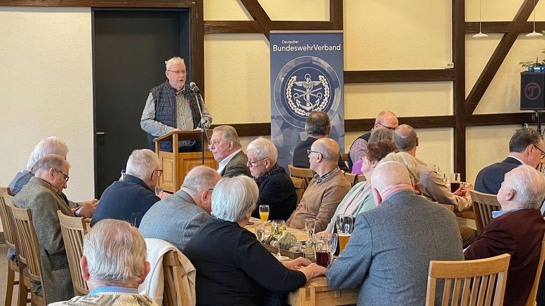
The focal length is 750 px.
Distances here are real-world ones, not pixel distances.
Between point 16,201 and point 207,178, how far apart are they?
139 centimetres

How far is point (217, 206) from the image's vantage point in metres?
3.44

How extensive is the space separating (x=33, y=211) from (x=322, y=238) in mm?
1863

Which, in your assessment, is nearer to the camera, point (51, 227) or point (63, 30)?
point (51, 227)

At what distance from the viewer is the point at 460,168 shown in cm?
995

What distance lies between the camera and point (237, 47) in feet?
28.9

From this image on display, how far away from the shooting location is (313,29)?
9.12 meters

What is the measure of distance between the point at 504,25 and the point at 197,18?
4.16 meters

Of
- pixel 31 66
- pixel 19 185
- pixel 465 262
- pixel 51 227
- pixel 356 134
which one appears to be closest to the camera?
pixel 465 262

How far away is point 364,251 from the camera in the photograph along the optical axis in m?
3.21

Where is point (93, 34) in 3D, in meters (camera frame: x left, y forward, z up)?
(1.94, 8.14, 1.29)

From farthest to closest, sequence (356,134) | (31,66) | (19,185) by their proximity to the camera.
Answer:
(356,134)
(31,66)
(19,185)

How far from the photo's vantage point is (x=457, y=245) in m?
3.28

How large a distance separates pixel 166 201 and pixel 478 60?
6995mm

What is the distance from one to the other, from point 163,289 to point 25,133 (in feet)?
17.4

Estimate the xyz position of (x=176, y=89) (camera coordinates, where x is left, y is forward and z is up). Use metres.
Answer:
(0.96, 7.52, 0.64)

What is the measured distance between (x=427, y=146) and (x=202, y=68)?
10.5ft

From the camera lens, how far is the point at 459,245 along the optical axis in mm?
3297

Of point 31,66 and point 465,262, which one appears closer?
point 465,262

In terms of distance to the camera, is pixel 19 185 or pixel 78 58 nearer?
pixel 19 185

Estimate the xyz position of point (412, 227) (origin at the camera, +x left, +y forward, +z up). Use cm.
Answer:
(-59, 319, -32)

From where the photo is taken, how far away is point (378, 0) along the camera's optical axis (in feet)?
31.0

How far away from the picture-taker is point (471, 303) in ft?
10.5
